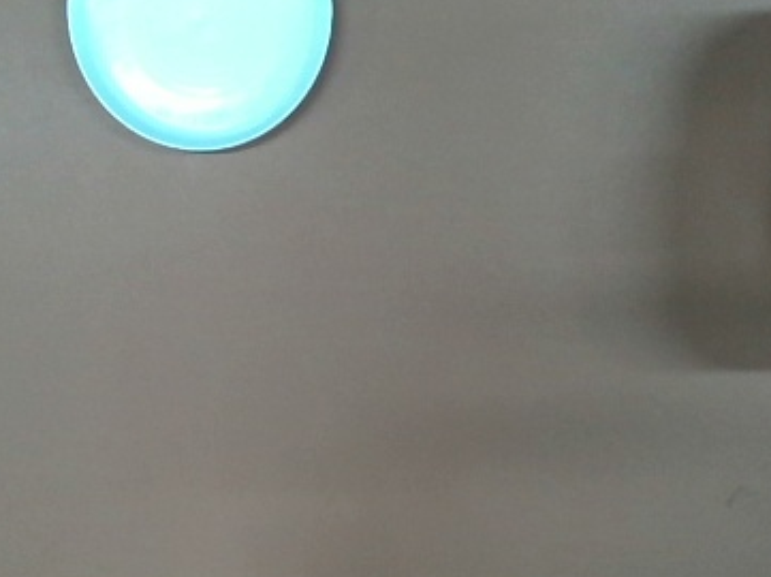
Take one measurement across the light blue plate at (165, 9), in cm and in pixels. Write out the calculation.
Physical span ≈ 18.5 cm
Opposite edges: (67, 9), (332, 9)
Apparent span = 332 − 67 = 265 px
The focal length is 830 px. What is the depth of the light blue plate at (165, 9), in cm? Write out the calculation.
Distance from the camera = focal length × physical span ÷ apparent span = 830 × 18.5 ÷ 265 = 57.9 cm
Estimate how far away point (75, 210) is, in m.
0.622
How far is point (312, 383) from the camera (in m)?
0.645
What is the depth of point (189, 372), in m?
0.647
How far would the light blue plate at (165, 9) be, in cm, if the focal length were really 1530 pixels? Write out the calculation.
Distance from the camera = focal length × physical span ÷ apparent span = 1530 × 18.5 ÷ 265 = 106.8 cm
